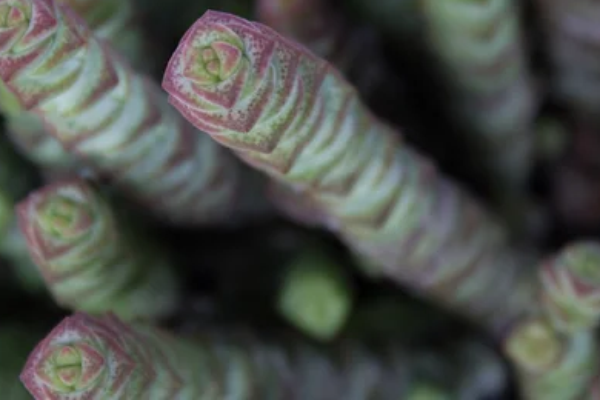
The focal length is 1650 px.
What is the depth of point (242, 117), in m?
0.181
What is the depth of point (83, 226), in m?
0.203
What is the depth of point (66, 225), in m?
0.202
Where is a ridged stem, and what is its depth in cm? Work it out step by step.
Position in the image: (345, 165)
Edges: (185, 36), (523, 310)
Size in the image = sqrt((523 - 185)^2 + (310 - 36)^2) = 435 px
Actual size ≈ 5.3 cm
Depth = focal length * actual size / size in the image = 1650 * 5.3 / 435 = 20.1 cm
